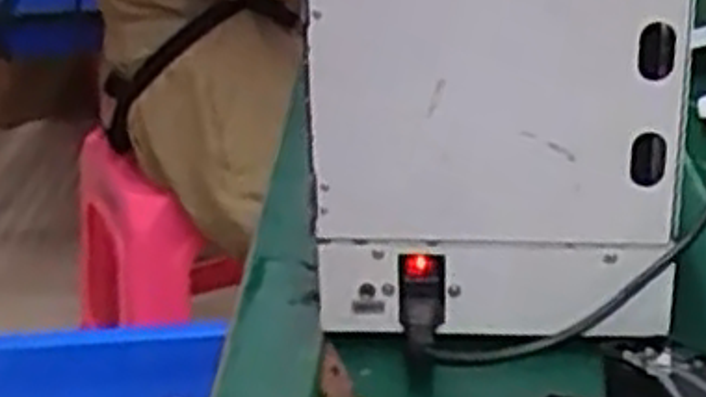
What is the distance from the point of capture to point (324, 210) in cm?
71.4

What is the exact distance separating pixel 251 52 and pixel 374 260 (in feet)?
2.661

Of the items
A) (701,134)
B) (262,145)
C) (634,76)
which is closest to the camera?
(634,76)

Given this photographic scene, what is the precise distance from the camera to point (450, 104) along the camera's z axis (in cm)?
66.2

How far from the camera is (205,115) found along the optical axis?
1.521 meters

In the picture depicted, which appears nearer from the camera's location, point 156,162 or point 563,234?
point 563,234

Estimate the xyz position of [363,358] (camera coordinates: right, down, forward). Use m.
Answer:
(0.006, 0.096, 0.731)

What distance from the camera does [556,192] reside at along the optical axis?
68.4cm

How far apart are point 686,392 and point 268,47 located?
3.099 ft

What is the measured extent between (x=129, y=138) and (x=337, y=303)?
3.175ft

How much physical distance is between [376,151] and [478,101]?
6.8 cm

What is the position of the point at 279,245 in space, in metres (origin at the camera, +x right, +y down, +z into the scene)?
(-0.053, 0.034, 0.881)

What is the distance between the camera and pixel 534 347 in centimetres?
71.2

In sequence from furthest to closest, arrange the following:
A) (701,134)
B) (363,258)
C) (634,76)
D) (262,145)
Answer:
(262,145) > (701,134) > (363,258) > (634,76)

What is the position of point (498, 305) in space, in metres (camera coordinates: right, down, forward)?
(0.088, 0.064, 0.727)

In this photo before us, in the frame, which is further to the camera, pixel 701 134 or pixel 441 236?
pixel 701 134

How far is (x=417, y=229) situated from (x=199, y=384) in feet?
1.209

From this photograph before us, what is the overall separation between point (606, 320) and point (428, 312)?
10.6 centimetres

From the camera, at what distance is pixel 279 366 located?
0.727 m

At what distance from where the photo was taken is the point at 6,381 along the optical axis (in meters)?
1.016

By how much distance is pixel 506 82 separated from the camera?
650 mm

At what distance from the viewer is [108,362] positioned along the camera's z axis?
1010 millimetres
